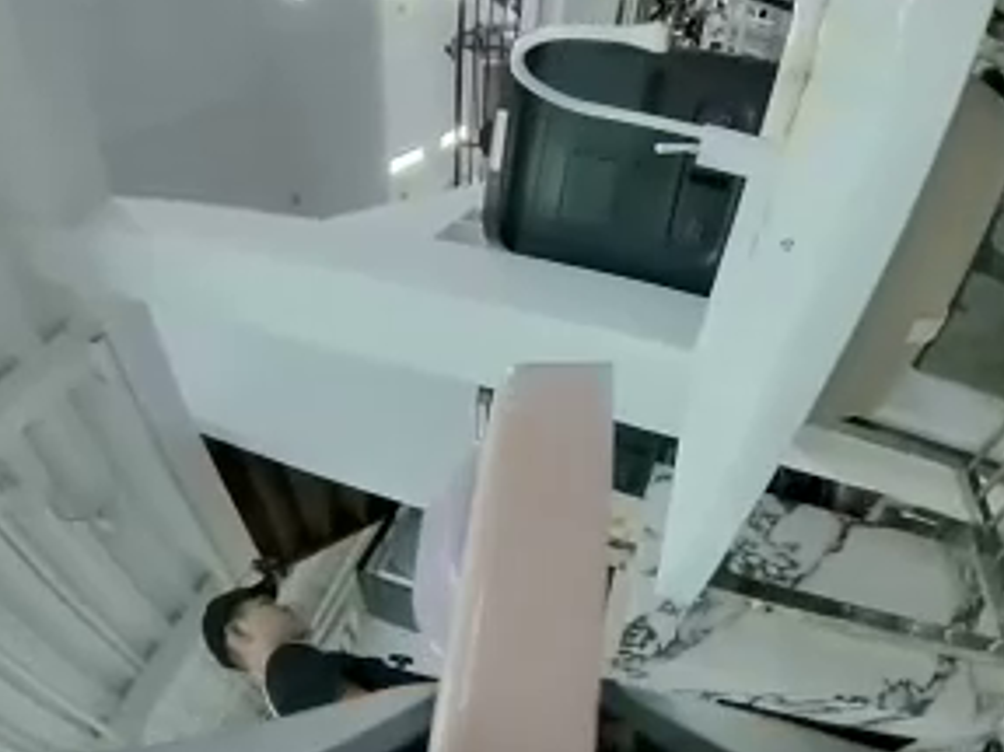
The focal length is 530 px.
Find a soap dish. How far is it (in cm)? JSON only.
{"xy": [522, 589], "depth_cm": 9.3}
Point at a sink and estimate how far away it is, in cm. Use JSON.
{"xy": [631, 187], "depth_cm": 109.5}
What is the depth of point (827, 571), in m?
1.039
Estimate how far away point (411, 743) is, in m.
0.081
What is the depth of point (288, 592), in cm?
340.2
